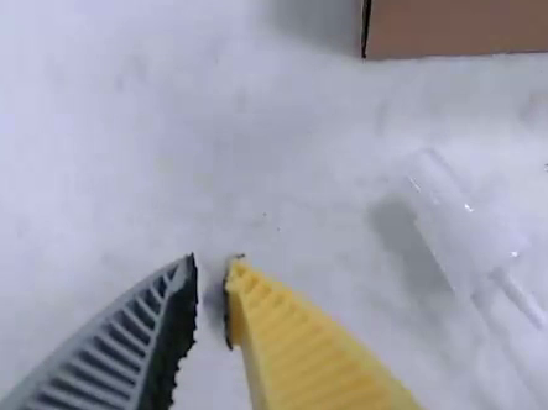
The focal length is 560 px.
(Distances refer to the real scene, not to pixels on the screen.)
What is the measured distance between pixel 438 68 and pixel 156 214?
4.62 inches

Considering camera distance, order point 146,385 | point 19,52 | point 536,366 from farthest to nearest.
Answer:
1. point 19,52
2. point 536,366
3. point 146,385

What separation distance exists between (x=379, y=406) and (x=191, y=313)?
4.8 cm

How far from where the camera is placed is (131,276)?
0.18 m

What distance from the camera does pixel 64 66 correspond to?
0.22 metres

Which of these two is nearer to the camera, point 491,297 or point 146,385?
point 146,385

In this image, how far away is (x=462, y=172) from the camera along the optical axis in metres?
0.19

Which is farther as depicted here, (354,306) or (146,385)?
(354,306)

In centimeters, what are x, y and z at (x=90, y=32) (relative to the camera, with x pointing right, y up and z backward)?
(-7.7, 7.3, -22.9)

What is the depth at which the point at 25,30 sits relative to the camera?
23.1 cm

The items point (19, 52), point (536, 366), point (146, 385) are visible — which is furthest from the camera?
point (19, 52)

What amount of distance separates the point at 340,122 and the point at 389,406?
133 millimetres

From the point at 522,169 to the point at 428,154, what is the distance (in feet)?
0.10

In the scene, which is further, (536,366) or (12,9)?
(12,9)

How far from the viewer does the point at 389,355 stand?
167 mm

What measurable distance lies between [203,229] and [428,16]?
0.355ft

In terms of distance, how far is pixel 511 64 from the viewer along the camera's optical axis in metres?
0.21

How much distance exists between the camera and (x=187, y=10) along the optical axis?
0.23 metres

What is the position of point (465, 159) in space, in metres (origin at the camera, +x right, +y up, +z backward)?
(0.065, 0.015, -0.194)

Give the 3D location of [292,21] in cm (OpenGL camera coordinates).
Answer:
(0.8, 7.5, -22.6)

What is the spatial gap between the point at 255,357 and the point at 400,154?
0.12 metres

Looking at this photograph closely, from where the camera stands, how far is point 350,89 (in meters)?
0.21

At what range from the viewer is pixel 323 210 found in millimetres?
188
